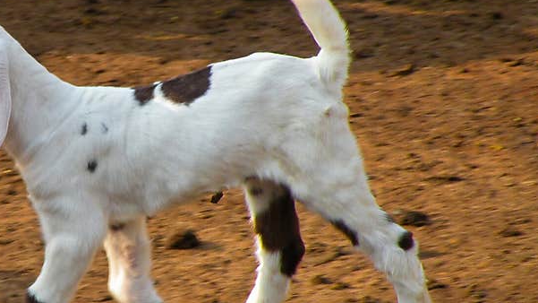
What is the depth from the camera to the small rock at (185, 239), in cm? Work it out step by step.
Edges: (165, 244), (201, 242)
Actual size across the line of sight ≈ 20.2 cm
Apparent size = √((201 - 165)² + (244 - 242)²) = 36 px
Focal length ≈ 2560 px
Distance = focal length × actual size / apparent size = 2560 × 20.2 / 36 = 1436.4 cm
